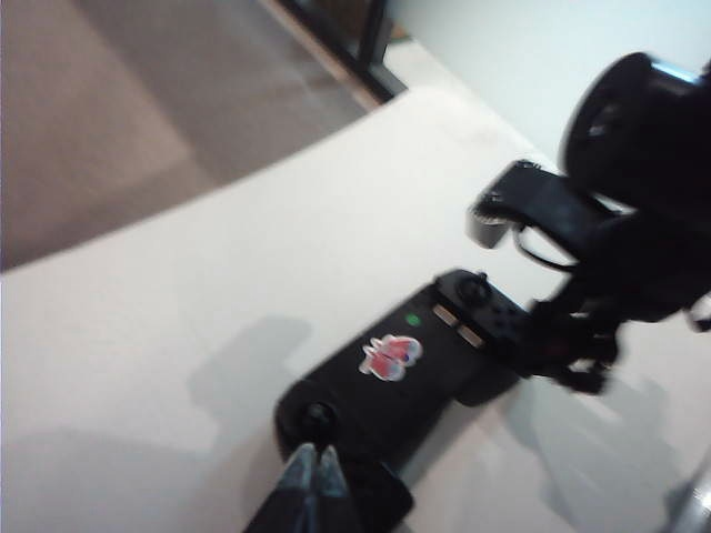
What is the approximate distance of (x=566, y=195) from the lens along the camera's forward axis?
0.32 m

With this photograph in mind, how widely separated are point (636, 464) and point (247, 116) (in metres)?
1.43

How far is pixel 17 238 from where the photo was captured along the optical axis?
115.0 cm

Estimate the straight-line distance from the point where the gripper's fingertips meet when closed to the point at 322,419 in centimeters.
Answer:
23.1

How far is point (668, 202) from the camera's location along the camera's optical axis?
0.24 metres

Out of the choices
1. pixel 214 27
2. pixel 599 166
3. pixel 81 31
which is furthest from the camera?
pixel 214 27

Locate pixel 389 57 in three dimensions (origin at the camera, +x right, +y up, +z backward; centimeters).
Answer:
(9.0, 77.2, -185.1)

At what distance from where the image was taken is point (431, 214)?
1.643ft

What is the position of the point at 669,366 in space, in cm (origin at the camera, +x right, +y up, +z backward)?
(27.9, -9.1, -46.4)

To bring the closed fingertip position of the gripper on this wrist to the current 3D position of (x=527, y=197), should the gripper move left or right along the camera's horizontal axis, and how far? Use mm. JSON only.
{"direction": "right", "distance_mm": 110}

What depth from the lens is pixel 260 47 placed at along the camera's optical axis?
1.76 meters

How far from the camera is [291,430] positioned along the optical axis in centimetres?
31.2

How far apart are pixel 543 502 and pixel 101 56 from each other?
170.2 cm

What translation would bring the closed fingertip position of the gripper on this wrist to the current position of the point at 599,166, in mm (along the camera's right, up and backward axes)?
(121, 87, -147)

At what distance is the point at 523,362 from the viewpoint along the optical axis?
0.38 m

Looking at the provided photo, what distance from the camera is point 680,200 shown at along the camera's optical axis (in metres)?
0.24

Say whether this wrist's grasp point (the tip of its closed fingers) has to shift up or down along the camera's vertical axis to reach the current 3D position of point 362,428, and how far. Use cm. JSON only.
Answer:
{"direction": "down", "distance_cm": 6.6}

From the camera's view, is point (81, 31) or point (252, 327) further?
point (81, 31)

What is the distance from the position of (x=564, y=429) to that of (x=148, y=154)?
51.15 inches

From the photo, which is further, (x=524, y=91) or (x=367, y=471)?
(x=524, y=91)

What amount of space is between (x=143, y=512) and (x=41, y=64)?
158.5 cm

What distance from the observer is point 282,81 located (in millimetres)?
1686

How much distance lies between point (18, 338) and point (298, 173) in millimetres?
263

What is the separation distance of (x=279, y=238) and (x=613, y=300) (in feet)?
0.87

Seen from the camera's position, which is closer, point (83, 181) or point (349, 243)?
point (349, 243)

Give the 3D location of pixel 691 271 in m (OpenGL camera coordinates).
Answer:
(0.176, -0.002, -0.274)

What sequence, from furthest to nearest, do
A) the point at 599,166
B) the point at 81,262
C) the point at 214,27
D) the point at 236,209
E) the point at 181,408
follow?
the point at 214,27, the point at 236,209, the point at 81,262, the point at 181,408, the point at 599,166
